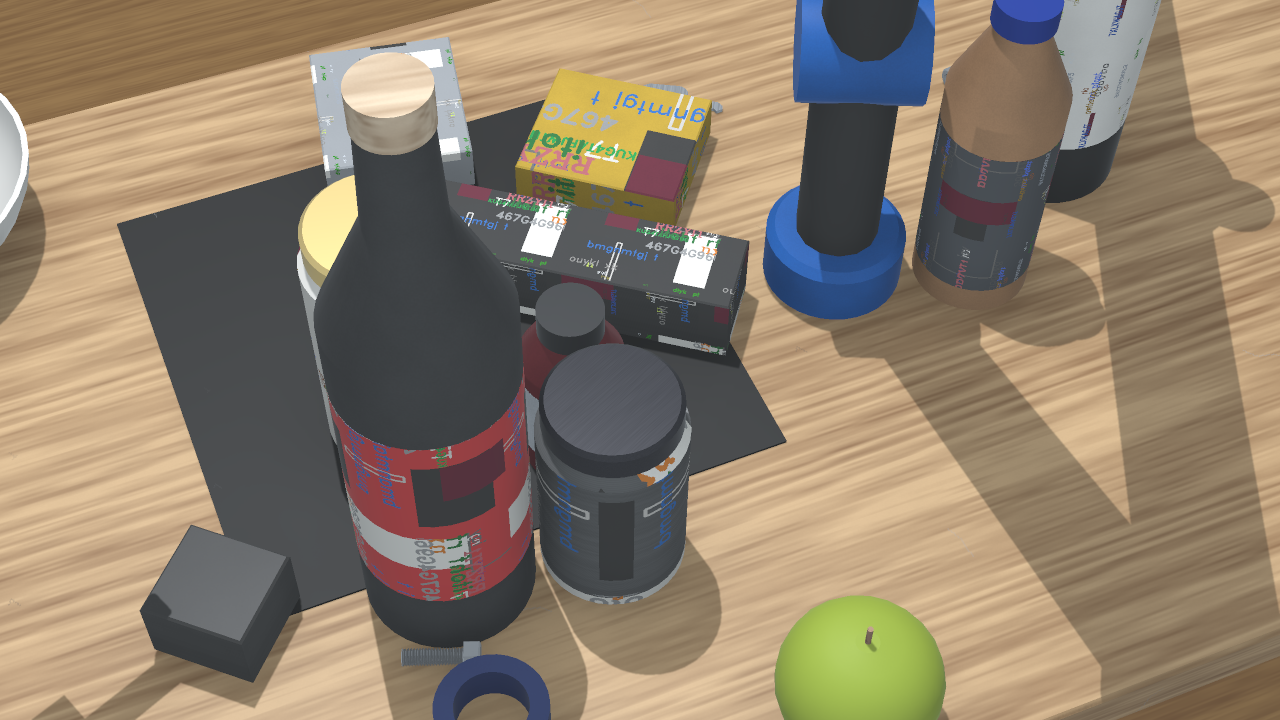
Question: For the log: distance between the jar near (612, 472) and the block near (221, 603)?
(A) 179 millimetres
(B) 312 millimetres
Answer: A

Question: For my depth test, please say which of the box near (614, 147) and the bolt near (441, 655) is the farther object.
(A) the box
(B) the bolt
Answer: A

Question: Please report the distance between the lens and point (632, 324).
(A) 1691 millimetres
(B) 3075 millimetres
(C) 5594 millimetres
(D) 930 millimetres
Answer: D

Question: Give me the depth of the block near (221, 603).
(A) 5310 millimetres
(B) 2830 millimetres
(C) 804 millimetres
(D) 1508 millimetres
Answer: C

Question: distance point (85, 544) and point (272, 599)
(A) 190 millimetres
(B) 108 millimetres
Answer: B

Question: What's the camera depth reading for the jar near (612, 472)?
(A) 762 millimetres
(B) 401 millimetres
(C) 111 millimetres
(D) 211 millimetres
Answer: A

